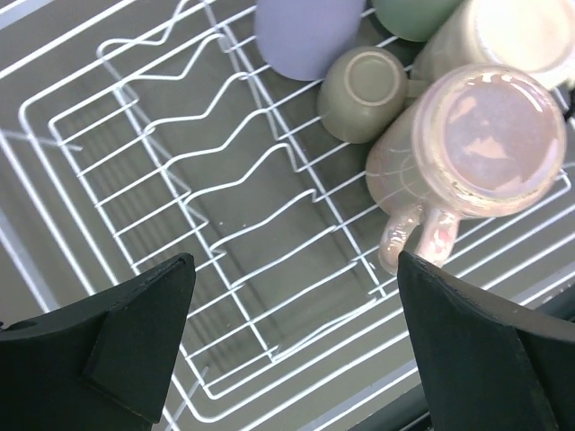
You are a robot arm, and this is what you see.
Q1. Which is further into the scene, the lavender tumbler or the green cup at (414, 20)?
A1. the green cup

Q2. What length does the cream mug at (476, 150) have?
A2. about 5.1 inches

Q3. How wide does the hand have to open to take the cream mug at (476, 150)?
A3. about 2.9 inches

